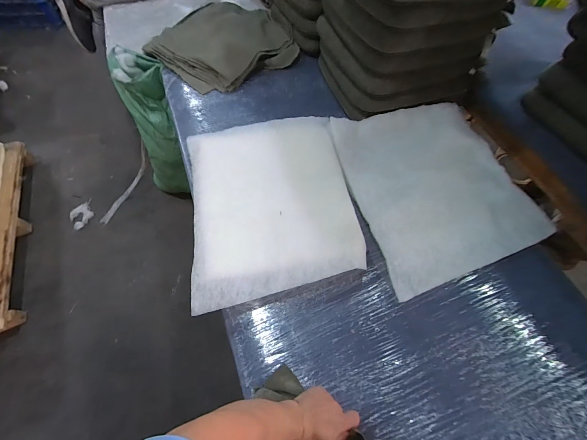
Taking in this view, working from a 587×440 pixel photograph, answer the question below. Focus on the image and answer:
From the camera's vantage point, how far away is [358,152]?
0.828 metres

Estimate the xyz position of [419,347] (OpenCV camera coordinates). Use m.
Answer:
(0.297, 0.299, 0.618)

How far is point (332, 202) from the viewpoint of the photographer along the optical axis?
2.419 ft

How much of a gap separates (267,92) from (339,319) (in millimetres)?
866

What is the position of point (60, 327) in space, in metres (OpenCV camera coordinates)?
(-1.064, 0.490, 1.203)

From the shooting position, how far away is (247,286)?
23.52 inches

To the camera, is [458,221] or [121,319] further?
[121,319]

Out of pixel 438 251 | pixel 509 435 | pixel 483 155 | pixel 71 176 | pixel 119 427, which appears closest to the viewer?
pixel 509 435

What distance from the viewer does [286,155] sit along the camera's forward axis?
0.767 m

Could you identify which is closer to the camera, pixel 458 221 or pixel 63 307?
pixel 458 221

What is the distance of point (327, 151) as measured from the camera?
0.808 metres

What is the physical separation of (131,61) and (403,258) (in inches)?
50.86

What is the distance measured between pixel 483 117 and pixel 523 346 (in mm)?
769

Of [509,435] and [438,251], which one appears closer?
[509,435]

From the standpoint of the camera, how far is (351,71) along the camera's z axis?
87.7 centimetres

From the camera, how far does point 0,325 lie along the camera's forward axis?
3.604 feet

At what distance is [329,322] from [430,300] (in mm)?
260

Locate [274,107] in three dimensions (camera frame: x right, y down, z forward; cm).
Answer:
(-7.1, -42.3, 98.9)

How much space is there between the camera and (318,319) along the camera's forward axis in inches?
25.26

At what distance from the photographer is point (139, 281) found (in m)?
1.321

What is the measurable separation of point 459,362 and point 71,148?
2213 mm

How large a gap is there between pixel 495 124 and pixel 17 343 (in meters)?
2.110

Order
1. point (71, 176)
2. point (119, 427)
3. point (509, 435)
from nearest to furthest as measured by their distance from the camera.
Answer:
1. point (509, 435)
2. point (119, 427)
3. point (71, 176)
